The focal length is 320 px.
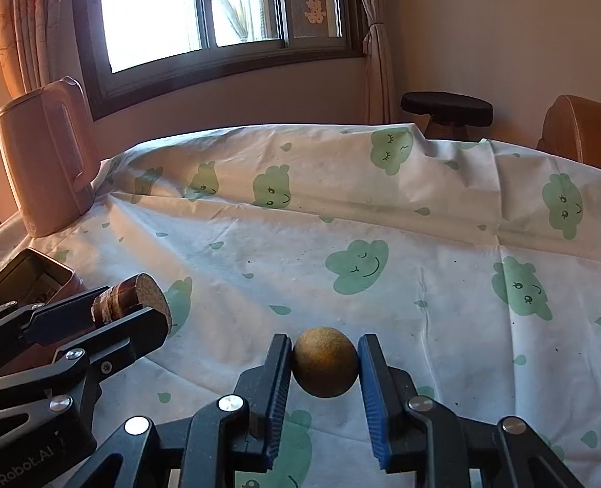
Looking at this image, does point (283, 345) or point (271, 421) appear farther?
point (283, 345)

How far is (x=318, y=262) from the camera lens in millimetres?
239

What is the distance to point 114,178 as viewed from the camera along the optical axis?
413 mm

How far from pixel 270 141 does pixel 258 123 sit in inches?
51.70

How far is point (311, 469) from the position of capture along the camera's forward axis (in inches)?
4.55

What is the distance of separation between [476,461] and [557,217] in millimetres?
249

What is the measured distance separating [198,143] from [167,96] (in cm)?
99.2

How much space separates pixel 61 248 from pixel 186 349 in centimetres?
27.5

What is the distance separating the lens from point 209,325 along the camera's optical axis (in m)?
0.196

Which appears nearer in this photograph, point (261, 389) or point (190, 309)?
point (261, 389)

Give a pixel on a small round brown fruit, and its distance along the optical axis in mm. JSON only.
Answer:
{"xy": [326, 362], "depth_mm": 104}

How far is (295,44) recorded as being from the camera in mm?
1586

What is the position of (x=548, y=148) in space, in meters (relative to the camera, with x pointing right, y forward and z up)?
(1.272, 1.206, 0.523)

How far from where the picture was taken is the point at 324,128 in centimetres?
32.5

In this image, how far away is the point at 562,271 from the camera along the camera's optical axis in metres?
0.188

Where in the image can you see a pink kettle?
(46,160)

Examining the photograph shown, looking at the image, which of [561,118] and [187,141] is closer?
[187,141]

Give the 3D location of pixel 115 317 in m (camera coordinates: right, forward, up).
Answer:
(-0.086, 0.124, -0.032)

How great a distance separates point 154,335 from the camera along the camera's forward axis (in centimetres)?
12.0
